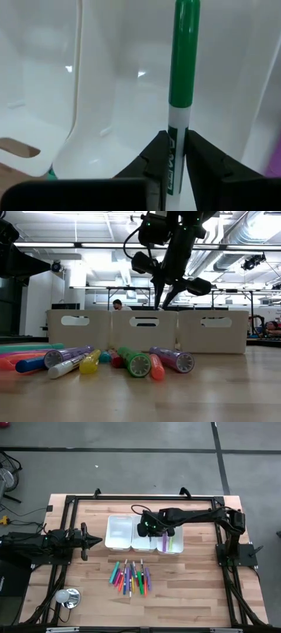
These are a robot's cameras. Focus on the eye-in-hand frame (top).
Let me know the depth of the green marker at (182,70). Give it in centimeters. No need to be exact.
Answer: 9 centimeters
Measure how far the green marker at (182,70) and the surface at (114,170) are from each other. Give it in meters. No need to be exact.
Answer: 0.14 meters
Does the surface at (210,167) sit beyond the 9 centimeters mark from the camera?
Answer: No
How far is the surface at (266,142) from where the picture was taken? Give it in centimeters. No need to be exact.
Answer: 16 centimeters
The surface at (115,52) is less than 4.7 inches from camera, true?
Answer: No
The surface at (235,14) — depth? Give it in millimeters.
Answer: 152 millimeters
